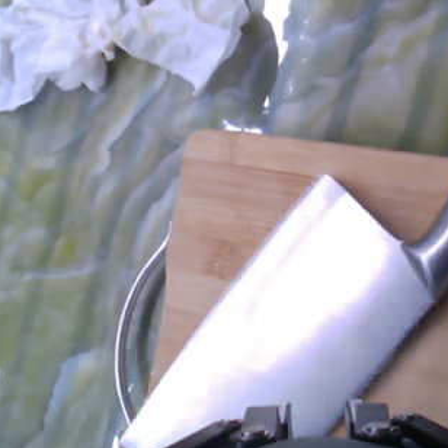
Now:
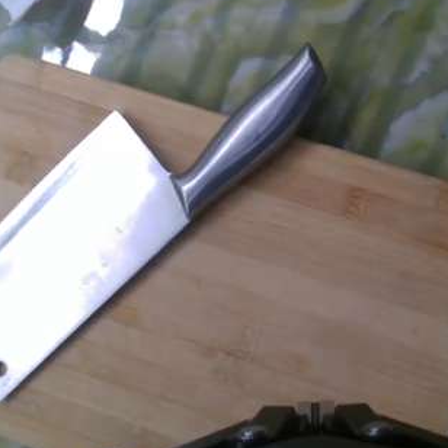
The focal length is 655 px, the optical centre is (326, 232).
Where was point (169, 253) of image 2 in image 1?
[411, 349]
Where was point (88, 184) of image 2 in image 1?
[300, 269]
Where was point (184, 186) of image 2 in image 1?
[422, 257]
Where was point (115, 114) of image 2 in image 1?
[326, 178]
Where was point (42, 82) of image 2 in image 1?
[237, 155]
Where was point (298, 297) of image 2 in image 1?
out of view
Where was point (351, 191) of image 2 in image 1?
out of view
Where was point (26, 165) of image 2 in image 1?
[228, 255]
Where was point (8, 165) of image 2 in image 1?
[207, 258]
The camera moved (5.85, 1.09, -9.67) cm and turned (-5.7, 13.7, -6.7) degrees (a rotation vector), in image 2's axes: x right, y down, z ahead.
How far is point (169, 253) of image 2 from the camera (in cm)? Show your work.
Same point in image 1: (411, 349)
Lens distortion: small
Corrected for the turn = (411, 349) rotated by (5.7, -13.7, 6.7) degrees = (243, 282)
Disparity in x = 243 - 169 = 74 px
Pixels from centre = 243 - 326 = -83 px
Depth = (focal length * move right - pixels from centre * move ahead) / disparity = (655 * 5.85 - (-83) * (-9.67)) / 74 = (3831.75 - 802.61) / 74 = 3029.14 / 74 = 40.9 cm
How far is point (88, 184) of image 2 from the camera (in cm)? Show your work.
Same point in image 1: (300, 269)
Lens distortion: small
Corrected for the turn = (300, 269) rotated by (5.7, -13.7, 6.7) degrees = (138, 191)
Disparity in x = 138 - 88 = 50 px
Pixels from centre = 138 - 326 = -188 px
Depth = (focal length * move right - pixels from centre * move ahead) / disparity = (655 * 5.85 - (-188) * (-9.67)) / 50 = (3831.75 - 1817.96) / 50 = 2013.79 / 50 = 40.3 cm
